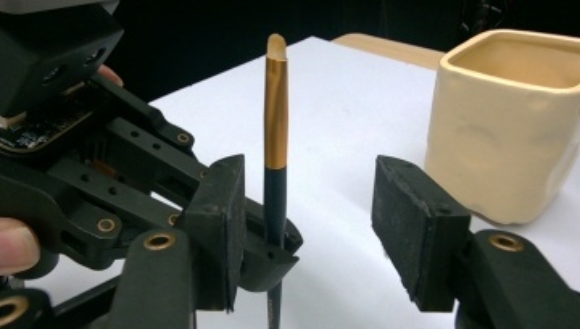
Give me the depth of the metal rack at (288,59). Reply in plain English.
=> I don't see any metal rack in this image.
Give me the range from the camera to pixel (443,242). Reply in plain English.
=> 7.2 cm, roughly.
Which is the far one, pixel (314,12) or the slim makeup brush at (276,168)? Reply in plain English.
=> That's pixel (314,12).
